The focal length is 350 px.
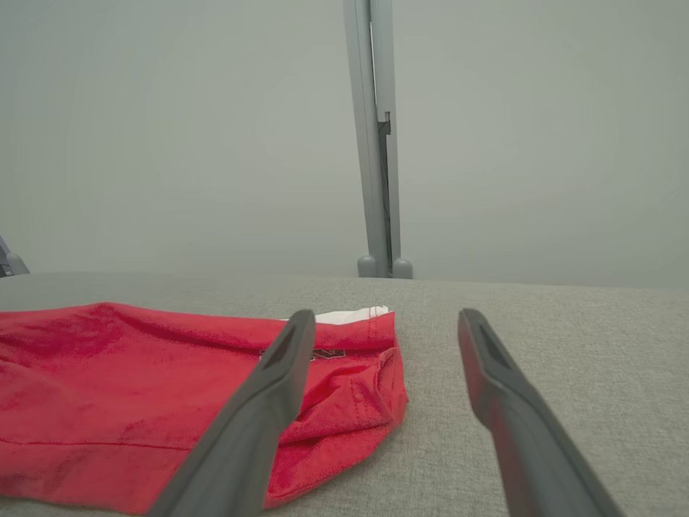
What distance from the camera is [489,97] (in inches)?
20.94

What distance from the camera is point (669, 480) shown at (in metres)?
0.148

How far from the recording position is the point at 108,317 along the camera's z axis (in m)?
0.268

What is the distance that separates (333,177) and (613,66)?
1.504ft

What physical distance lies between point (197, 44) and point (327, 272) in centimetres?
45.9

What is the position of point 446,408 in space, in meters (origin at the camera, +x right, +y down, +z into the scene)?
(0.062, 0.093, 0.206)

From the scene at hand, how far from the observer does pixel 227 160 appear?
0.718 m

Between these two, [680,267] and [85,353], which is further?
[680,267]

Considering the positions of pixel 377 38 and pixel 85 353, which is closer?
pixel 85 353

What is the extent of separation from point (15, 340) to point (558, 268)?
2.339ft

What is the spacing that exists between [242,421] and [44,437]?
18.7cm

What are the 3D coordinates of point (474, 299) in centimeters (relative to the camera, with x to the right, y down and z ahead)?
(12.4, 3.9, 32.7)

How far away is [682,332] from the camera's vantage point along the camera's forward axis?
24.8 centimetres

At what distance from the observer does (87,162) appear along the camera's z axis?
2.665 feet

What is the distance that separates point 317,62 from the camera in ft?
1.952

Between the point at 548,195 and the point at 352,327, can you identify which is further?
the point at 548,195

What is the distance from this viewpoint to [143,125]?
73.4cm
